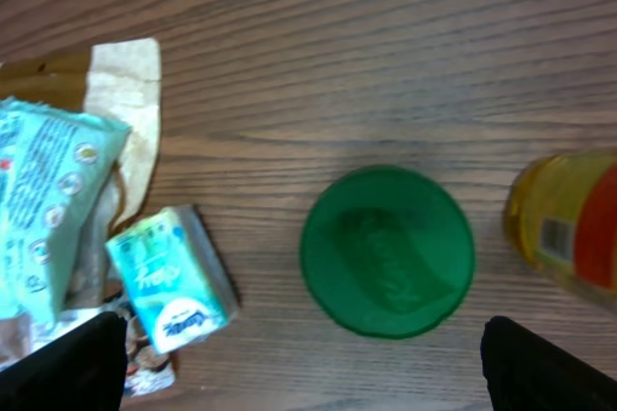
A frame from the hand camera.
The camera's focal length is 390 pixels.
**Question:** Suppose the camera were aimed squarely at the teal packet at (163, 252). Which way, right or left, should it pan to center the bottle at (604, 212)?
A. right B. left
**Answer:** A. right

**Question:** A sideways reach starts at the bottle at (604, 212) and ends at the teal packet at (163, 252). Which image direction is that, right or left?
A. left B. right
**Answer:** A. left

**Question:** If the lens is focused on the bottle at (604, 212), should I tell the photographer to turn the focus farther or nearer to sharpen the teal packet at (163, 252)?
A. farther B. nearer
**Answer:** A. farther

